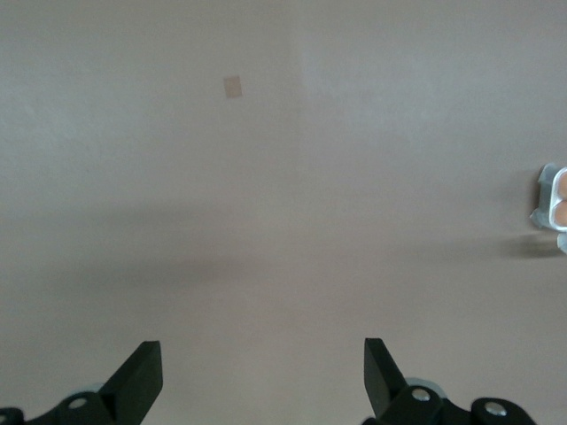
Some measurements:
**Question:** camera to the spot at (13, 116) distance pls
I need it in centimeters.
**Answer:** 49.5 cm

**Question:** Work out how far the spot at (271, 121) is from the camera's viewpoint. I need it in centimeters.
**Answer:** 51.0 cm

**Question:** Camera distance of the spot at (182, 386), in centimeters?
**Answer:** 59.3 cm

